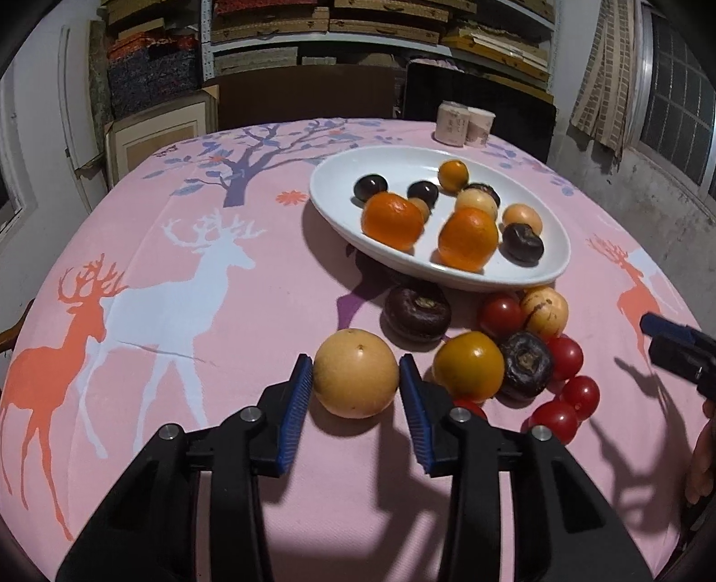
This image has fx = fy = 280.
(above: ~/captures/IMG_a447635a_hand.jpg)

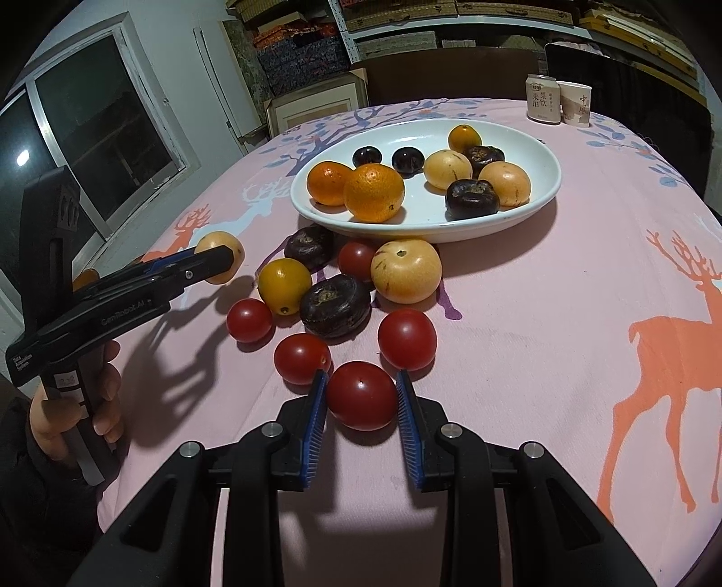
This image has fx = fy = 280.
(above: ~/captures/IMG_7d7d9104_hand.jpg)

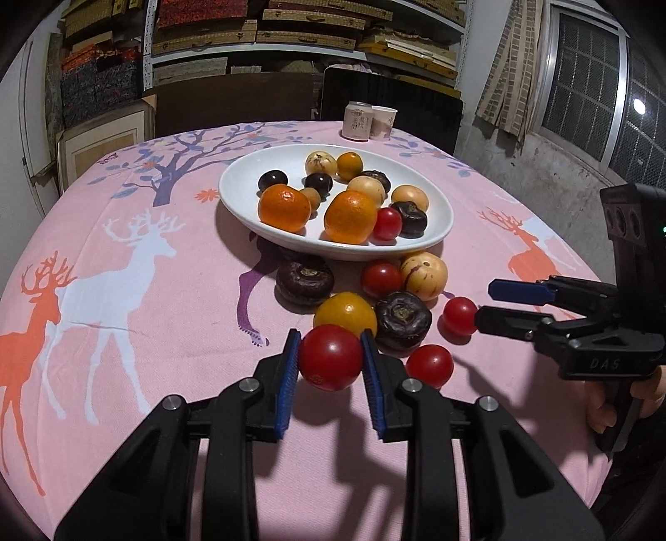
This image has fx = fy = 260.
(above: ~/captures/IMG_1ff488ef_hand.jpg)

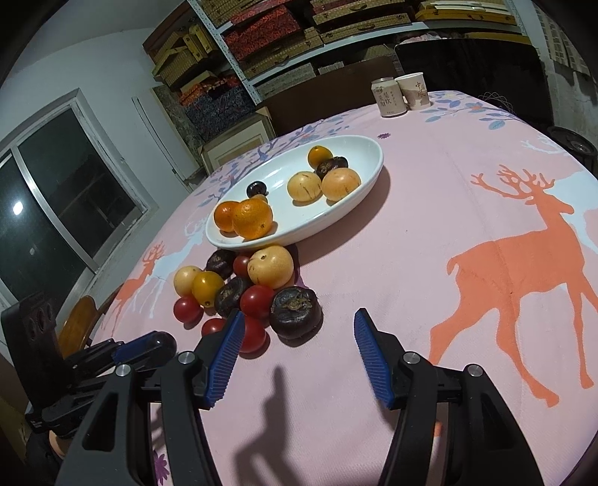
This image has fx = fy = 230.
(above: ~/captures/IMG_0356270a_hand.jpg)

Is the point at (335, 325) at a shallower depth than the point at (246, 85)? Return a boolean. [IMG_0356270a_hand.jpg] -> True
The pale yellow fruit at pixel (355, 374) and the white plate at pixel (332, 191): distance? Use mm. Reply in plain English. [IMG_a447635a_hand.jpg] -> About 192 mm apart.
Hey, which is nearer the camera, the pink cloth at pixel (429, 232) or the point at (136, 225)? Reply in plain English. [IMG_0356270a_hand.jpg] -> Going with the pink cloth at pixel (429, 232).
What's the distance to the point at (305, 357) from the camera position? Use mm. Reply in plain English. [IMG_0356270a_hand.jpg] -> I'd estimate 148 mm.
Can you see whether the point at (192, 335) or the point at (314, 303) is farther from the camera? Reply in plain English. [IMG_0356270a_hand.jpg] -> My answer is the point at (192, 335).
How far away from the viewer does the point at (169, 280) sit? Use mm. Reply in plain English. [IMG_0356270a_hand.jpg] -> Looks like 325 mm.
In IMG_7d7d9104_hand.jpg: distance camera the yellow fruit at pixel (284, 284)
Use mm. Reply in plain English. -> Depth: 168 mm.
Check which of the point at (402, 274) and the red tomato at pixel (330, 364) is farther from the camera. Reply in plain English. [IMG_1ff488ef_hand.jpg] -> Probably the point at (402, 274).
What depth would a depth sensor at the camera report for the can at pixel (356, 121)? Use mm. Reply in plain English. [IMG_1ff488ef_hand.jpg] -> It's 494 mm away.
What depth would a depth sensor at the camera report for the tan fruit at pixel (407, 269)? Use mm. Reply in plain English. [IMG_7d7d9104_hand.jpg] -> Close to 147 mm.
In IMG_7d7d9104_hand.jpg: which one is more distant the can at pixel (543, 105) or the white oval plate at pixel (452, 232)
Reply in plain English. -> The can, by depth.
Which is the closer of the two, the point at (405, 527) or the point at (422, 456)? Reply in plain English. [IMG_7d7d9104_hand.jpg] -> The point at (422, 456) is closest.
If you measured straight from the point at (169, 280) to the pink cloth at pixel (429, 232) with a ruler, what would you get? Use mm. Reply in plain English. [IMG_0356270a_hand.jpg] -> 359 mm
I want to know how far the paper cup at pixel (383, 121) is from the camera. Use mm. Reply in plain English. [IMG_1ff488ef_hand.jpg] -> The depth is 518 mm.
